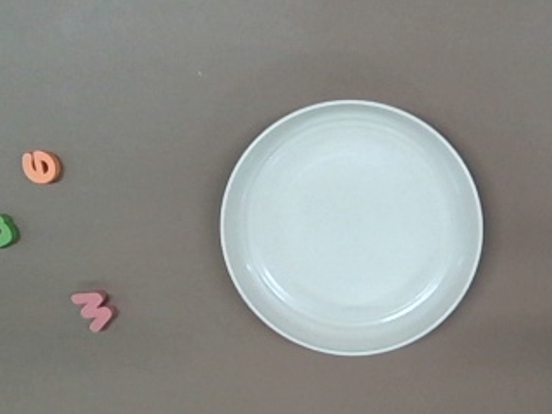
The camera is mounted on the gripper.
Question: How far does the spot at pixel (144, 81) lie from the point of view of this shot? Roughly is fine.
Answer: Roughly 54cm.

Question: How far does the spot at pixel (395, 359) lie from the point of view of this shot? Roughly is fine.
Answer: Roughly 54cm.

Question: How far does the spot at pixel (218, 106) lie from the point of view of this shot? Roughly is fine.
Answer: Roughly 53cm.

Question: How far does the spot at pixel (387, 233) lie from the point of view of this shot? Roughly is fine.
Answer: Roughly 52cm.

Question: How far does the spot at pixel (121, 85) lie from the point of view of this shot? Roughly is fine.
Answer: Roughly 54cm.

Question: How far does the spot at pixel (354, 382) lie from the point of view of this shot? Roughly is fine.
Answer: Roughly 55cm.

